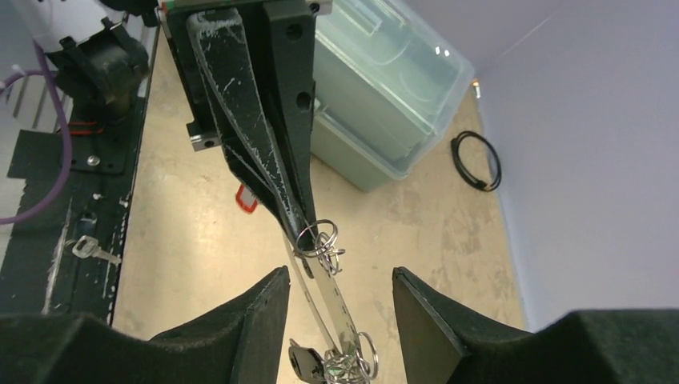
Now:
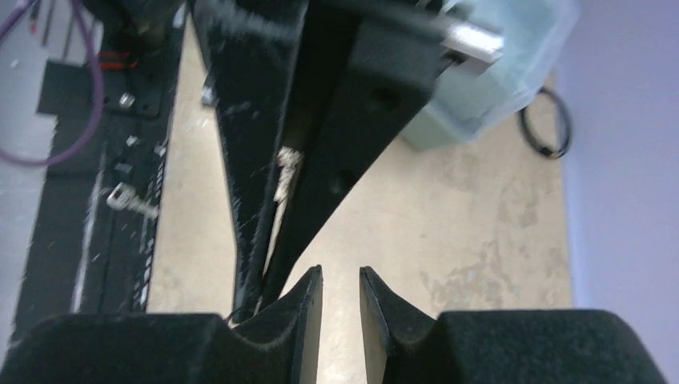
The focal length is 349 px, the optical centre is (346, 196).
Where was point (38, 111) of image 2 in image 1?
[9, 175]
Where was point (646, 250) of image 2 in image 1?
[575, 263]
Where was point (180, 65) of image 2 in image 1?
[143, 129]
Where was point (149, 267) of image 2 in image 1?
[111, 312]
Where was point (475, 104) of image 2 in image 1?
[400, 145]
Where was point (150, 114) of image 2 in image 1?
[115, 171]
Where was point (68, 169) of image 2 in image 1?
[34, 226]
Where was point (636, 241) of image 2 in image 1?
[566, 256]
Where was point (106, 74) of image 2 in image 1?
[74, 138]
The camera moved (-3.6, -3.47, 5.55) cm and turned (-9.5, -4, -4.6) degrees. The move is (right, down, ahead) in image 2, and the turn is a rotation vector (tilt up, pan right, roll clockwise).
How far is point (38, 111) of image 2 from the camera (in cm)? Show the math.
In image 1: (9, 175)
Lens distortion: small
With the camera's turn undone = (9, 175) rotated by (9.5, 4, 4.6) degrees = (49, 94)
Shift in y = 94 - 111 = -17 px
Pixels from centre = 94 - 196 = -102 px
Depth = (focal length × move down - pixels from centre × move ahead) / shift = (349 × (-3.47) - (-102) × 5.55) / (-17) = (-1211.03 - (-566.1)) / (-17) = -644.93 / (-17) = 37.9 cm
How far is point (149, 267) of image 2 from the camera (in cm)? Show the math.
In image 1: (111, 312)
Lens distortion: small
With the camera's turn undone = (111, 312) rotated by (9.5, 4, 4.6) degrees = (147, 231)
Shift in y = 231 - 267 = -36 px
Pixels from centre = 231 - 196 = 35 px
Depth = (focal length × move down - pixels from centre × move ahead) / shift = (349 × (-3.47) - 35 × 5.55) / (-36) = (-1211.03 - 194.25) / (-36) = -1405.28 / (-36) = 39.0 cm
